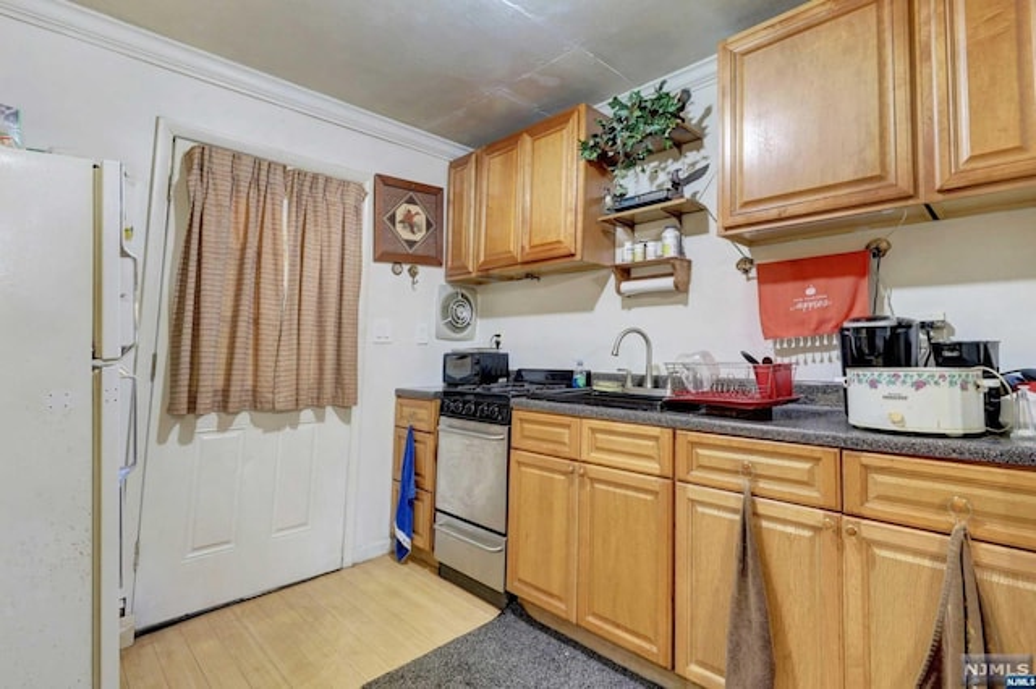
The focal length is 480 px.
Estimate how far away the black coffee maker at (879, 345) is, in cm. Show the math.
Edge pixels: (839, 345), (920, 345)
True size ≈ 24.5 cm
Size in the image = 920 − 839 = 81 px
Depth = focal length × true size ÷ size in the image = 480 × 24.5 ÷ 81 = 145.2 cm
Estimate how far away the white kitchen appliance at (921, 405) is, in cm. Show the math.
Edge pixels: (843, 386), (1000, 386)
True size ≈ 40.4 cm
Size in the image = 1000 − 843 = 157 px
Depth = focal length × true size ÷ size in the image = 480 × 40.4 ÷ 157 = 123.5 cm
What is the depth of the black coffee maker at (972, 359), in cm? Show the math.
Edge pixels: (989, 340), (989, 431)
True size ≈ 26.7 cm
Size in the image = 431 − 340 = 91 px
Depth = focal length × true size ÷ size in the image = 480 × 26.7 ÷ 91 = 140.8 cm
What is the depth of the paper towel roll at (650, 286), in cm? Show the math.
Edge pixels: (618, 289), (675, 284)
True size ≈ 28.2 cm
Size in the image = √((675 − 618)² + (289 − 284)²) = 57 px
Depth = focal length × true size ÷ size in the image = 480 × 28.2 ÷ 57 = 237.5 cm
